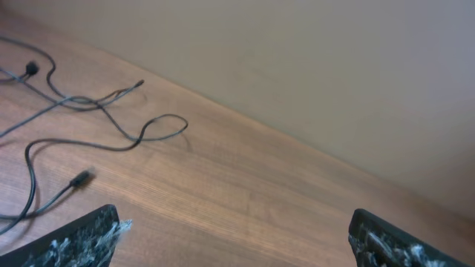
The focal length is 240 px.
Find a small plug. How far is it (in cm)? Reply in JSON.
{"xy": [86, 175], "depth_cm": 28.1}
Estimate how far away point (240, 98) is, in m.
0.629
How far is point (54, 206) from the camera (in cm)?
23.9
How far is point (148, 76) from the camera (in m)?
0.576
